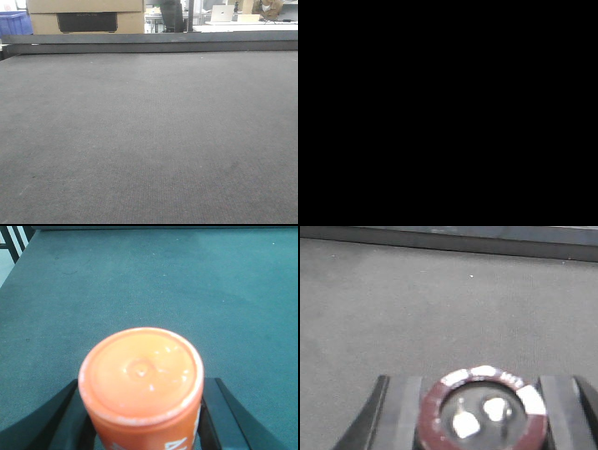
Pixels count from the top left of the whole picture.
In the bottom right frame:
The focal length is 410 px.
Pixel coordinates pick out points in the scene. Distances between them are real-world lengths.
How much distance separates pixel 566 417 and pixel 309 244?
0.95 metres

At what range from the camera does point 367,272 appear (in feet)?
2.75

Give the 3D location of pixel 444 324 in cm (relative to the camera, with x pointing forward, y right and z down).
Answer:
(68.4, -0.7, -2.1)

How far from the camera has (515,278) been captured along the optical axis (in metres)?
0.81

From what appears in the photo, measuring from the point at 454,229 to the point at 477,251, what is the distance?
0.07 metres

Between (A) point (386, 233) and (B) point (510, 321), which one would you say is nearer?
(B) point (510, 321)

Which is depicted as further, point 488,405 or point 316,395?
point 316,395

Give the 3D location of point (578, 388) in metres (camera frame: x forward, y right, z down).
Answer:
(0.102, 0.032, 0.012)

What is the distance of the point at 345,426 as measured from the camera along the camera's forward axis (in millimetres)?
512

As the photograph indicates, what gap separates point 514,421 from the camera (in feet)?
0.30

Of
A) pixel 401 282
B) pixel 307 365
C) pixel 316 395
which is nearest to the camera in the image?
pixel 316 395

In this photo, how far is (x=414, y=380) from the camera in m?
0.10

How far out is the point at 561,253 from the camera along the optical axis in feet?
2.86

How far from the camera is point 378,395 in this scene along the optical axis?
0.342 feet

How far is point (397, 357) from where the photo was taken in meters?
0.61

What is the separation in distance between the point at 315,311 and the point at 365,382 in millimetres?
214

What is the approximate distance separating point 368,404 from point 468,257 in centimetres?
81.6
